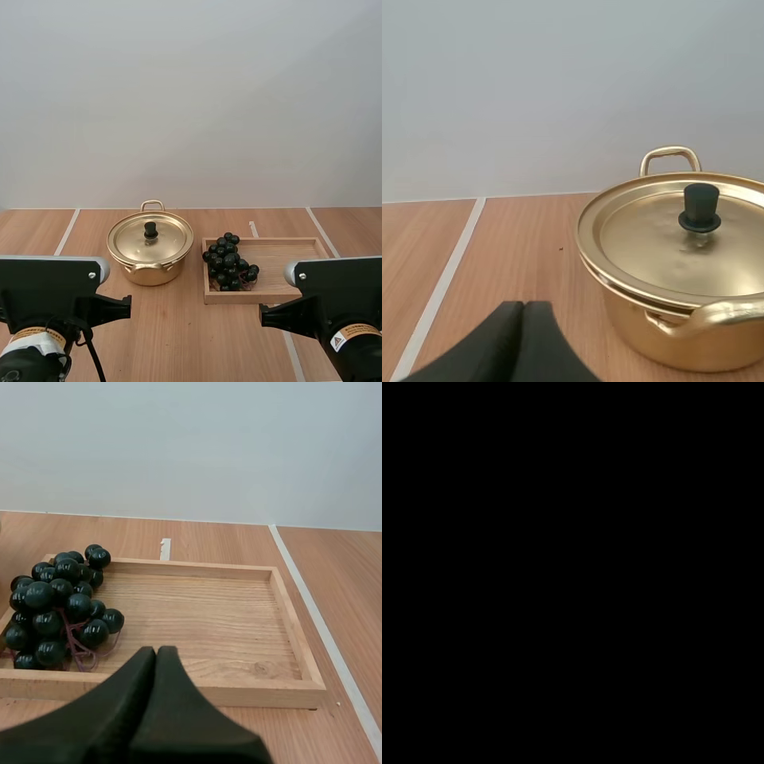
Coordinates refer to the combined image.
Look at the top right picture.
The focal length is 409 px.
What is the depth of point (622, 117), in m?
0.449
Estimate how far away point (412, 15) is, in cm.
40.5
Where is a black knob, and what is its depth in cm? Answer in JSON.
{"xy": [700, 207], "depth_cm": 26.2}
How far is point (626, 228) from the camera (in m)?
0.289
